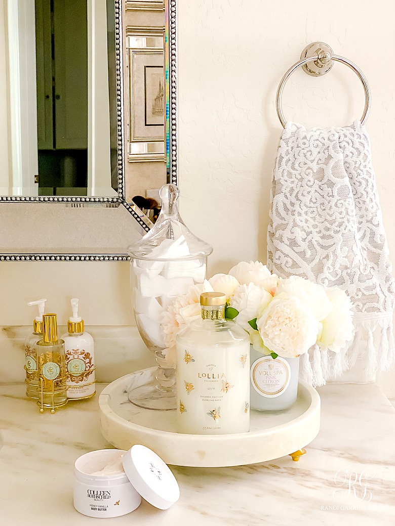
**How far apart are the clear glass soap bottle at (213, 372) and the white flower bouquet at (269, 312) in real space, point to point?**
About 4.5 in

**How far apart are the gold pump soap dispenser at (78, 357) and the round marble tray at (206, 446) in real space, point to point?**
About 13.5 in

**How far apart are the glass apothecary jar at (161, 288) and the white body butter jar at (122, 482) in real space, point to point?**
About 12.2 in

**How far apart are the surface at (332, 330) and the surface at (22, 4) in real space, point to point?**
About 28.6 in

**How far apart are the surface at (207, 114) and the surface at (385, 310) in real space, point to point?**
About 17.3 in

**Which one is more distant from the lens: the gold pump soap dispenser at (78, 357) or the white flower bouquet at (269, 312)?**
The gold pump soap dispenser

